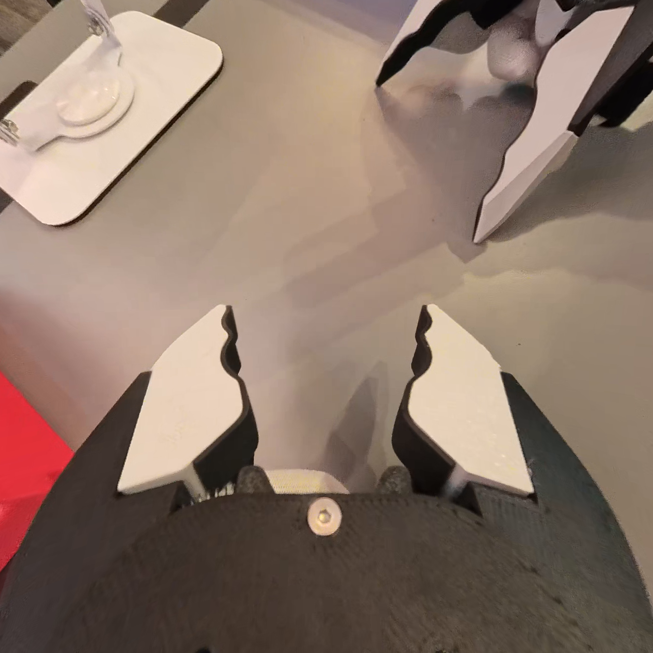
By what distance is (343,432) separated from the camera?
163mm

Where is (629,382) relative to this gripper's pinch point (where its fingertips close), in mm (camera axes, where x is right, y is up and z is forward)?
(166, -42, 8)

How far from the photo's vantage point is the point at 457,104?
211 millimetres

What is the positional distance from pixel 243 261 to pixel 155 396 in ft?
0.466

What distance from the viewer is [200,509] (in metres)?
0.050

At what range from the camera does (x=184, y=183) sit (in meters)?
0.227

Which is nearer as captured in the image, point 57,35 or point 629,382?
point 629,382

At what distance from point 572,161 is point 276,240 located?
0.211 m

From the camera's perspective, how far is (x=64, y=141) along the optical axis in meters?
0.252

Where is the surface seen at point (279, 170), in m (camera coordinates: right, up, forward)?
(-0.037, 0.124, 0.218)

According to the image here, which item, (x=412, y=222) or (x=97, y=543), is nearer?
(x=97, y=543)

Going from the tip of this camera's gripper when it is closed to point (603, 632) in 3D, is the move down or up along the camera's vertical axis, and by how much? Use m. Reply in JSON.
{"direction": "down", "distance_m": 0.056}

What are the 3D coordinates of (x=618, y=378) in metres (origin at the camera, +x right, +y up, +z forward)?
(0.162, -0.029, 0.152)

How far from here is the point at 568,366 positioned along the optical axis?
15.6 cm

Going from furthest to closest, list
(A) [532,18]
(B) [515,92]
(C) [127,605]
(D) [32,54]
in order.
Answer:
(D) [32,54] → (B) [515,92] → (A) [532,18] → (C) [127,605]

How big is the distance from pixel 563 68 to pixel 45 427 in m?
0.352

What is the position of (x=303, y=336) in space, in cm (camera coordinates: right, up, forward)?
(-1.5, -0.7, 18.1)

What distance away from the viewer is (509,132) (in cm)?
19.9

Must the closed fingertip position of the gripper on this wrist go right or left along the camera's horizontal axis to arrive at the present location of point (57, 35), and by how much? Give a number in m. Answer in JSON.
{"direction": "left", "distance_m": 0.299}

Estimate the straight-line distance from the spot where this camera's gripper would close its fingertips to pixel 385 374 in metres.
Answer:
0.060

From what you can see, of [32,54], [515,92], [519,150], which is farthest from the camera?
[32,54]

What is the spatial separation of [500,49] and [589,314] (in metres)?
0.184

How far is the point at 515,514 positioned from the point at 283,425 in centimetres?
13.4

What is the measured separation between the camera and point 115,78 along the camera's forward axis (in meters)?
0.255

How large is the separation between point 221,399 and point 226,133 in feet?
0.822

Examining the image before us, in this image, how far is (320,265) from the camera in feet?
0.632

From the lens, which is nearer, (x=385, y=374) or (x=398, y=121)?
(x=385, y=374)
